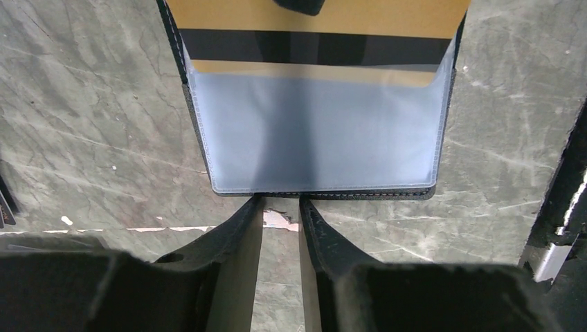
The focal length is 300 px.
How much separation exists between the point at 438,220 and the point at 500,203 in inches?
1.12

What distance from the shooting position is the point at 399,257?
16.6 cm

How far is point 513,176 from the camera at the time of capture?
131 mm

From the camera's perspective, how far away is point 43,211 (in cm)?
17.5

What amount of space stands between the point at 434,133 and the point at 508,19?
4.4 cm

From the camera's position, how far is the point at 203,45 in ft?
0.333

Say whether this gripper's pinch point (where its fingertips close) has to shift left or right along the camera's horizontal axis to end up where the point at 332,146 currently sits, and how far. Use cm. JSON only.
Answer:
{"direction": "right", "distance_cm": 2.2}

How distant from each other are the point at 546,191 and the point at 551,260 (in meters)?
0.048

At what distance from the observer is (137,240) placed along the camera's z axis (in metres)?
0.180

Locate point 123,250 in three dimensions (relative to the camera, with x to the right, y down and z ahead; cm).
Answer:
(-10.7, 5.2, 18.7)

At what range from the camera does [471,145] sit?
0.125 meters

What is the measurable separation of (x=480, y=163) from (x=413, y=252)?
0.061 m

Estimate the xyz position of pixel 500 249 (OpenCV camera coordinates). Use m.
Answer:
(0.109, 0.043, 0.156)

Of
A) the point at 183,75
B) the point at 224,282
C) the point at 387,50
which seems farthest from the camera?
the point at 183,75

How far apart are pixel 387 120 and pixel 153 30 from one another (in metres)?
0.095

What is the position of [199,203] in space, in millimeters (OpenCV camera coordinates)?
(-50, 19, 159)

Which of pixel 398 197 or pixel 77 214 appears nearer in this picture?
pixel 398 197

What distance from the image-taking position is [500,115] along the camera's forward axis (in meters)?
0.117

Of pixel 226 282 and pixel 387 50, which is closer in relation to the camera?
pixel 226 282

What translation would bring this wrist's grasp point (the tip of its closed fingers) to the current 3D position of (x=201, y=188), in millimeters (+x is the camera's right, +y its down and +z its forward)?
(-41, -7, 4)

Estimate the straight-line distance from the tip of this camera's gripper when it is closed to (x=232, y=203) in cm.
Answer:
2.6

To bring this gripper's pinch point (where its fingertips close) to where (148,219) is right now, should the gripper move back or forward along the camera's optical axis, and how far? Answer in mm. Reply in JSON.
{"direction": "forward", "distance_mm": 20}

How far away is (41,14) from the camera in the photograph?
0.371ft

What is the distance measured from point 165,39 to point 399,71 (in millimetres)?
87

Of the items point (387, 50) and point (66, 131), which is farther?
point (66, 131)

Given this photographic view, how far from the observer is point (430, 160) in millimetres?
123

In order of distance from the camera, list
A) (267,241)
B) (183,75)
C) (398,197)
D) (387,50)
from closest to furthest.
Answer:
(387,50)
(183,75)
(398,197)
(267,241)
